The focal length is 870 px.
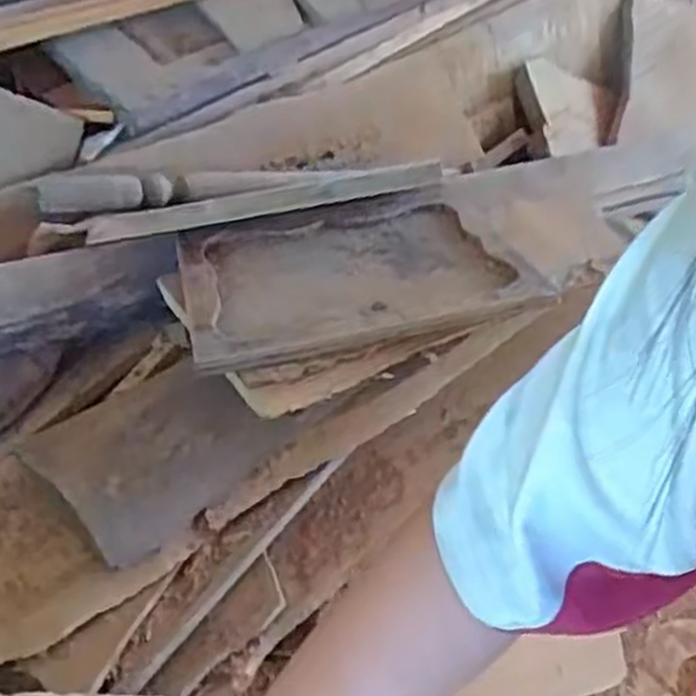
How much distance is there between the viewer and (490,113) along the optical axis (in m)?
1.673

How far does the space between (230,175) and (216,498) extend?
521mm

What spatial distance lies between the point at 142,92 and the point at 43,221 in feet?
0.876

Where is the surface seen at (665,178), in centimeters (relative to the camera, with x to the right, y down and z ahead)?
(61.6, -32.7, 169.5)

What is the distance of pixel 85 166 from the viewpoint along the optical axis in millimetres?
1255

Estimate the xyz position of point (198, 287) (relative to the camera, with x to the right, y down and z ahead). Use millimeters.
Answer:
(-175, -69, 1026)

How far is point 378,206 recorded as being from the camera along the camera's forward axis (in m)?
1.154

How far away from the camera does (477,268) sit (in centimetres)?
105.9

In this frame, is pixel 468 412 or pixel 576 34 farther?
pixel 576 34

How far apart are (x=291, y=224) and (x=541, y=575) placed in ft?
2.677

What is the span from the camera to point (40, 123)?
4.167ft

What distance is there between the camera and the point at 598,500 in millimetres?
337

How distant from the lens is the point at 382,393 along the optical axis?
3.479ft

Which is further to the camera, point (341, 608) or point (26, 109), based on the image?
point (26, 109)

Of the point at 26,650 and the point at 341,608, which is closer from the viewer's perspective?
the point at 341,608

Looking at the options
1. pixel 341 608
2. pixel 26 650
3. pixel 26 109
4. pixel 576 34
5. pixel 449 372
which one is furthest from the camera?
pixel 576 34

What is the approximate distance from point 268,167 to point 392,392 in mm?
485

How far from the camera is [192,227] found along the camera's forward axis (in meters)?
1.098

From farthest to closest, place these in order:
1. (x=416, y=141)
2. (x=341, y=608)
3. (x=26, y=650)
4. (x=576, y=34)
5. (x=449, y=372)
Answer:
(x=576, y=34) → (x=416, y=141) → (x=449, y=372) → (x=26, y=650) → (x=341, y=608)

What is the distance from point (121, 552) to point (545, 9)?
4.368ft

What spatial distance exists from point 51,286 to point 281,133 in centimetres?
48.5

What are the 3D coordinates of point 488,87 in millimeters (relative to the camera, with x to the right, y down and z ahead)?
(265, -489, 1660)

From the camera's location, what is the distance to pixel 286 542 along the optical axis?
101.9cm
